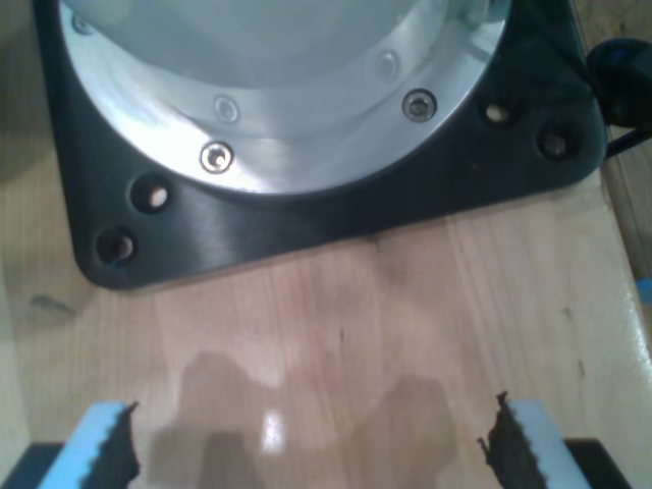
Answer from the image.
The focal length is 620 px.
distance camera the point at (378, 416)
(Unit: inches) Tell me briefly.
The distance between the lens and the point at (378, 416) is 6.5 in.
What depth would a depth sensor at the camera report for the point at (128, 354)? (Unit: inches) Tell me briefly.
The camera is separated from the point at (128, 354) by 6.8 in.
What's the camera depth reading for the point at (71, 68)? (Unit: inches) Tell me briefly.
The point at (71, 68) lies at roughly 7.0 in from the camera.
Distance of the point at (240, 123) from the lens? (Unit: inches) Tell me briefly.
The range from the camera to the point at (240, 123) is 5.1 in.
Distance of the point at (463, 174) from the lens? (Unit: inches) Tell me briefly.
Along the camera's viewing axis, the point at (463, 174) is 6.6 in out.
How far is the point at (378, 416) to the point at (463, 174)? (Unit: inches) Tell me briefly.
Measured point to point, the point at (378, 416) and the point at (463, 174) are 2.7 in apart.
